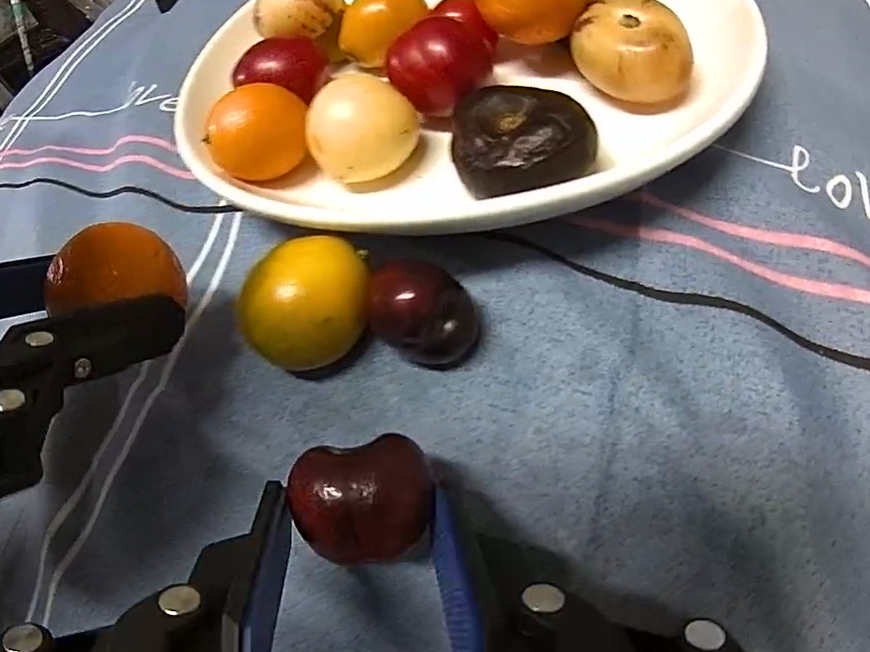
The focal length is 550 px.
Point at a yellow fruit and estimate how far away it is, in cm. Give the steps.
Pixel: (304, 298)
Edge pixels: (302, 237), (302, 371)
Span in pixels = 371 - 237 = 134 px
Physical span ≈ 3.8 cm
Depth = focal length · physical span / span in pixels = 550 · 3.8 / 134 = 15.6 cm
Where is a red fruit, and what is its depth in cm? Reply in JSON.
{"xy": [437, 63], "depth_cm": 16.4}
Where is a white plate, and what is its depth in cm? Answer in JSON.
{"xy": [432, 187], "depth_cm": 17.7}
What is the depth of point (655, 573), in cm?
10.9
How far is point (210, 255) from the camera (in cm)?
21.4
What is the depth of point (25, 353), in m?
0.10
